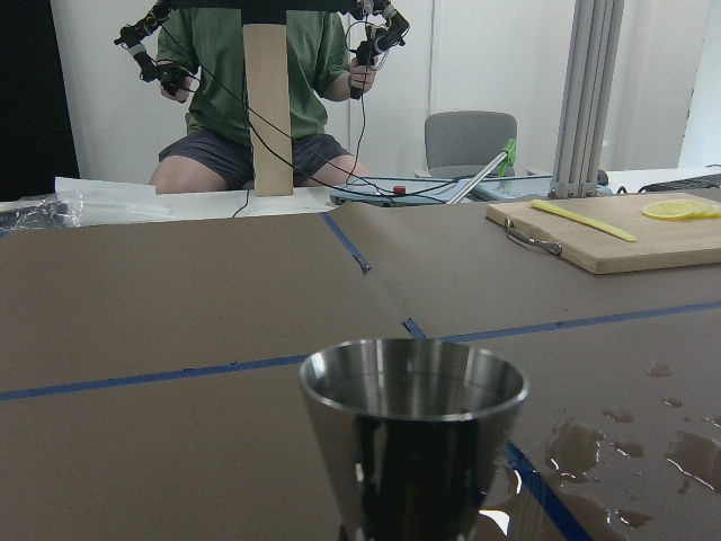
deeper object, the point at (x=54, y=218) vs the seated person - The seated person
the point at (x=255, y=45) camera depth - 119.7 cm
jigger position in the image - (x=412, y=428)
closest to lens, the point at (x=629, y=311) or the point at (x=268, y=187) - The point at (x=629, y=311)
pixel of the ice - Ice not visible
